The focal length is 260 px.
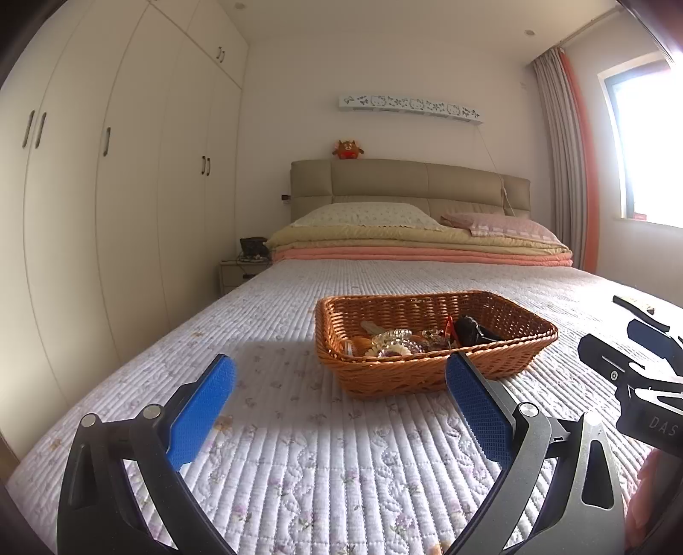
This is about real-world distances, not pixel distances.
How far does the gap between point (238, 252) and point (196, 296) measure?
0.682 meters

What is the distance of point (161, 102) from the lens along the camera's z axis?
0.854 metres

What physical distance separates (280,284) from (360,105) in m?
1.651

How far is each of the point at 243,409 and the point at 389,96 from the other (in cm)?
212.8

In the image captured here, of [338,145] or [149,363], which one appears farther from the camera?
[338,145]

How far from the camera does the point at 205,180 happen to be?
145.7 cm

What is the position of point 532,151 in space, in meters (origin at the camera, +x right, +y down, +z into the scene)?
(1.702, -1.167, 1.662)

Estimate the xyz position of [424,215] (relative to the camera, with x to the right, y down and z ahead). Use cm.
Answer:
(41.4, -33.6, 124.0)

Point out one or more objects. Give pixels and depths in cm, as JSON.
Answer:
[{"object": "wicker basket", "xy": [427, 376], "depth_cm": 22.8}, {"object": "quilt", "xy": [299, 461], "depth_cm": 16.6}]

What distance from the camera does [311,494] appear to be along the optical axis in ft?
0.443

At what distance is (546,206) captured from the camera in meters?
1.759

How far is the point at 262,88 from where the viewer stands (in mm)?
1691

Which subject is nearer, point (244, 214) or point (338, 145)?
point (338, 145)

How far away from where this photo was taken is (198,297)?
1467 millimetres

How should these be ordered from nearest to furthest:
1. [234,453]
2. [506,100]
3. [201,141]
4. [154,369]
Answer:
1. [234,453]
2. [154,369]
3. [201,141]
4. [506,100]

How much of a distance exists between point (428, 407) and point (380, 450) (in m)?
0.073

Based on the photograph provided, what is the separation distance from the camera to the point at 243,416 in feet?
0.690

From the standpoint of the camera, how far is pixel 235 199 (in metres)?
1.913
